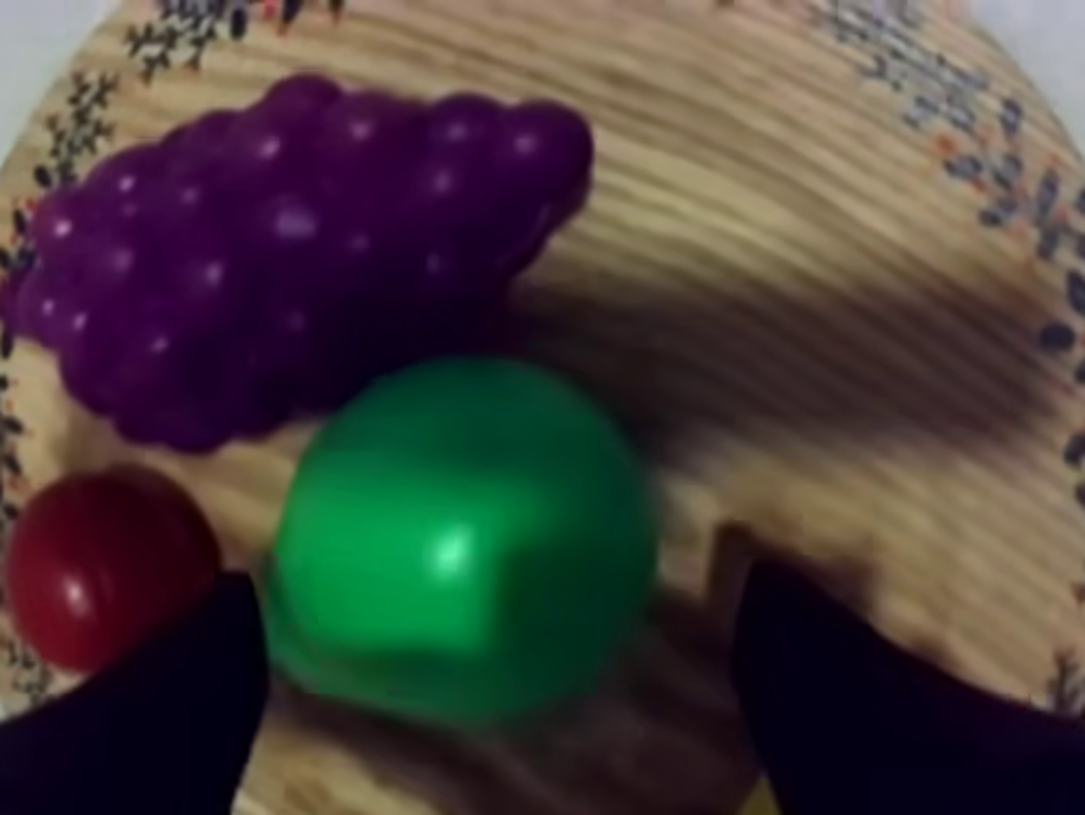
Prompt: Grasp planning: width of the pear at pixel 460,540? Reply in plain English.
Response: Best guess: 6.5cm.

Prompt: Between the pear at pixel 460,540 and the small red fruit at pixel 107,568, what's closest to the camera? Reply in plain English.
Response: the pear

